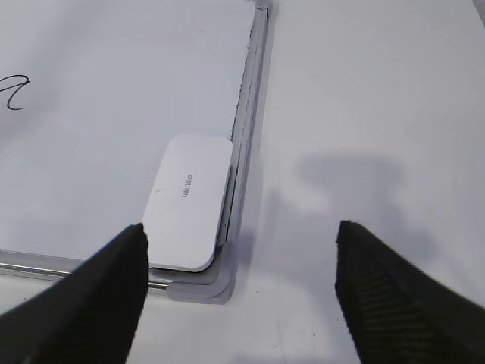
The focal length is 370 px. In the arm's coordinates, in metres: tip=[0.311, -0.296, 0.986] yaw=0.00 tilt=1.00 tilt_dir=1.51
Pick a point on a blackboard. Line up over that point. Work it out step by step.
Blackboard: at (114, 91)
Going straight down, the gripper lands at: (215, 339)
Offset right in the picture ~ -0.119 m
Offset up in the picture ~ 0.263 m
Picture right, in the arm's axes = (cos(yaw), sin(yaw)) = (cos(0.00), sin(0.00)) = (1.000, 0.000)
Picture up, in the arm's axes = (-sin(yaw), cos(yaw)) = (0.000, 1.000)
Move = offset right * picture right + offset up * picture up = -0.119 * (1.000, 0.000) + 0.263 * (0.000, 1.000) = (-0.119, 0.263) m
Goal = tip + move = (0.311, -0.296) + (-0.119, 0.263) = (0.192, -0.033) m
Length of the move = sqrt((-0.119)**2 + 0.263**2) = 0.289 m
Lined up before the move (within 0.02 m)? 0.289 >= 0.02, so no
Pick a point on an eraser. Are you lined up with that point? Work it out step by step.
Eraser: at (190, 200)
Going straight down, the gripper lands at: (215, 339)
Offset right in the picture ~ -0.024 m
Offset up in the picture ~ 0.098 m
Picture right, in the arm's axes = (cos(yaw), sin(yaw)) = (cos(0.00), sin(0.00)) = (1.000, 0.000)
Picture up, in the arm's axes = (-sin(yaw), cos(yaw)) = (0.000, 1.000)
Move = offset right * picture right + offset up * picture up = -0.024 * (1.000, 0.000) + 0.098 * (0.000, 1.000) = (-0.024, 0.098) m
Goal = tip + move = (0.311, -0.296) + (-0.024, 0.098) = (0.287, -0.198) m
Length of the move = sqrt((-0.024)**2 + 0.098**2) = 0.101 m
Lined up (within 0.02 m)? 0.101 >= 0.02, so no
